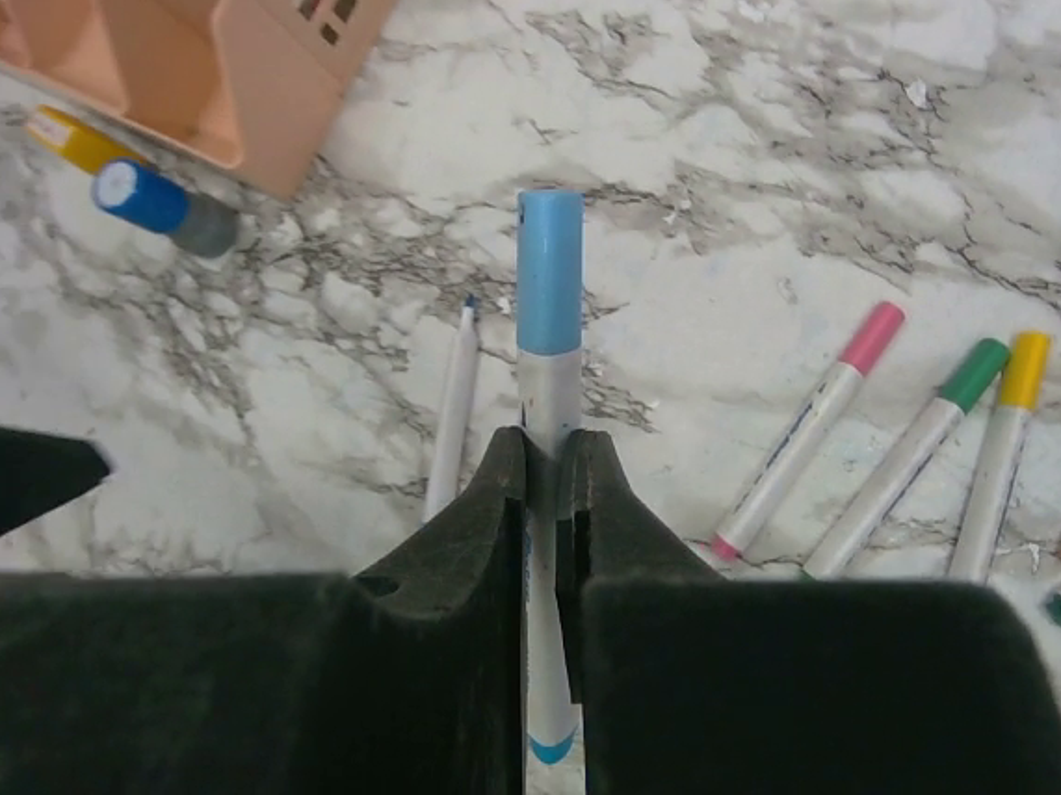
> When the pink pen cap seen at (885, 320) is pulled away from the blue cap seen at (132, 192), which side of the pink pen cap seen at (885, 320) goes last, right or left? Answer in JSON.
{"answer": "left"}
> If the light-blue cap seen at (550, 214) were picked up and set down right beside the blue cap seen at (132, 192), would it have moved mostly away from the camera or toward the camera? Answer in JSON.
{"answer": "away from the camera"}
> To stretch a string straight from the camera to one object, which needs the longer string, the light-blue cap seen at (550, 214) or the pink pen cap seen at (885, 320)? Answer in JSON.
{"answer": "the pink pen cap"}
